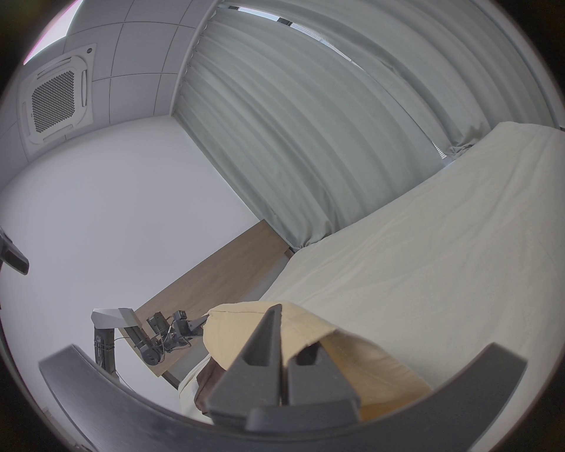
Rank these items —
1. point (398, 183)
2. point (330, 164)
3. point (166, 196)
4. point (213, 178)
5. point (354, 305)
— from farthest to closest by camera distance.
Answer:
point (213, 178) → point (166, 196) → point (330, 164) → point (398, 183) → point (354, 305)

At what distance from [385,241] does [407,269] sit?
228 mm

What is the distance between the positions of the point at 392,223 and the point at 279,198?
0.953 metres

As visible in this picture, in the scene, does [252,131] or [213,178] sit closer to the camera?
[252,131]

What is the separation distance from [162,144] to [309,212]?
1777 millimetres

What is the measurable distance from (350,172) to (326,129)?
12.98 inches

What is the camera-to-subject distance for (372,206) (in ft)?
3.175

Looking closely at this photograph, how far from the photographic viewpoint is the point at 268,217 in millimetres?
1521

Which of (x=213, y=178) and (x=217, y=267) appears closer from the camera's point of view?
(x=217, y=267)

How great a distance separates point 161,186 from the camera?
1.156m

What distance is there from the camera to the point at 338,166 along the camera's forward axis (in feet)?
3.195

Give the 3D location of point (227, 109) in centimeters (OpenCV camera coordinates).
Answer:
(-51.5, -109.3, 116.9)

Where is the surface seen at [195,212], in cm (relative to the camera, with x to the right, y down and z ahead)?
(-77.0, -12.2, 124.8)

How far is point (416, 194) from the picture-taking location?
65.1cm

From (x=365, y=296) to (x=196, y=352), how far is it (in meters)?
1.009

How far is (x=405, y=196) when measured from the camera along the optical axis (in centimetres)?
74.7

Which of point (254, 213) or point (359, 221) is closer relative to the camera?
point (359, 221)

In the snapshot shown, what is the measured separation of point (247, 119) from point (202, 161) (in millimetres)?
774

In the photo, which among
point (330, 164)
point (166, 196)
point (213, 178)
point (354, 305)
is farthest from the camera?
point (213, 178)

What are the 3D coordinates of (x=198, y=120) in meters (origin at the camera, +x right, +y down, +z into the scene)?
(-0.950, -1.195, 1.382)

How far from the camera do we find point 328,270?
73.9cm

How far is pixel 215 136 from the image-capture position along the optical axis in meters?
1.365

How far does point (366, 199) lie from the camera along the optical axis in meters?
0.973
